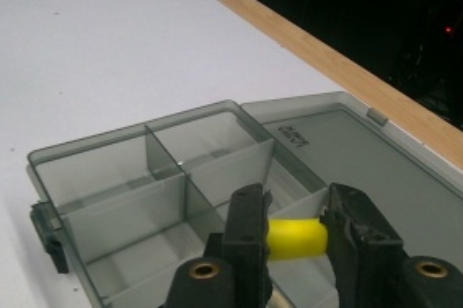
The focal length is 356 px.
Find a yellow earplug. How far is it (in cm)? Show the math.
Location: (296, 238)
Opposite edges: (296, 219), (296, 258)
Apparent span = 258 - 219 = 39 px
Actual span ≈ 1.0 cm
Depth = focal length · actual span / apparent span = 356 · 1.0 / 39 = 9.1 cm
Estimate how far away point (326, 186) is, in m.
0.202
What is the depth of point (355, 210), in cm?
8.7
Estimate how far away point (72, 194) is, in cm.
20.7
